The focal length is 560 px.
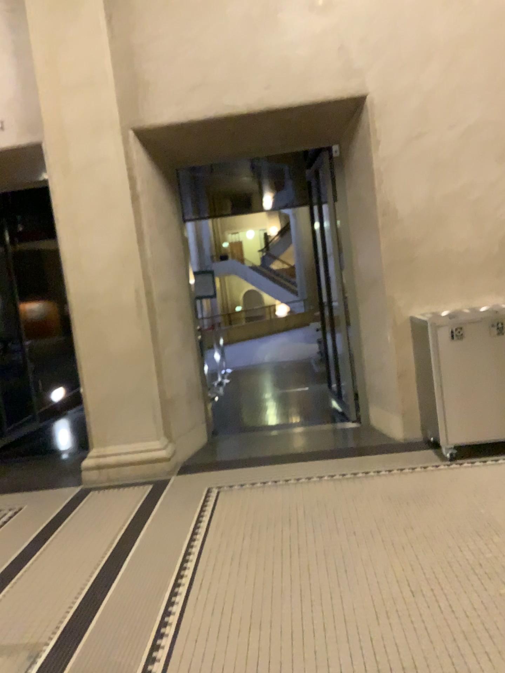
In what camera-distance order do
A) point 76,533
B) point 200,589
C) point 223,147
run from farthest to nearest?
point 223,147
point 76,533
point 200,589

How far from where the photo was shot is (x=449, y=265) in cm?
441

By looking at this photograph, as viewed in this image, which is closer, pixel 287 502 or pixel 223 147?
pixel 287 502

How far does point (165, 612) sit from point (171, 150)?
355cm

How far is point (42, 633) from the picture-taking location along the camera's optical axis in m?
2.50

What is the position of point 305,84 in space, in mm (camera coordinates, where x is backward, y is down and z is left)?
(-4340, -1890, -415)

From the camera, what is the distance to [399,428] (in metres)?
4.66

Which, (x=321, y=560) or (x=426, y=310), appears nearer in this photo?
(x=321, y=560)

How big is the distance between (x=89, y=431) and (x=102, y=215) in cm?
173

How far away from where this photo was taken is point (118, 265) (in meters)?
4.42

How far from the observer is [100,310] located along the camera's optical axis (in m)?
4.41

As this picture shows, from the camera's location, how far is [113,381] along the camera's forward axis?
4.48 m

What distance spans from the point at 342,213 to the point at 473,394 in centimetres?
198

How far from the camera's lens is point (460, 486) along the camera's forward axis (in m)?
3.54

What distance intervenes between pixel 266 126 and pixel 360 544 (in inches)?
126

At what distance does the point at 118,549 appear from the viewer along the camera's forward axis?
3.21m

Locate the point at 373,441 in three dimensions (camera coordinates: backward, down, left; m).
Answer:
(-4.66, 0.93, -1.01)

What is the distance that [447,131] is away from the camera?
431cm

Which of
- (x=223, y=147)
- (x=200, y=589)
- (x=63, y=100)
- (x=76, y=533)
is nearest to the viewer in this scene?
(x=200, y=589)

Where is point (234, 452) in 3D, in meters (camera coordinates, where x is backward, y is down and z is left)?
(-4.75, 1.04, 0.15)

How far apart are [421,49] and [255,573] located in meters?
3.85

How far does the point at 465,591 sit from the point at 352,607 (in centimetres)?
50
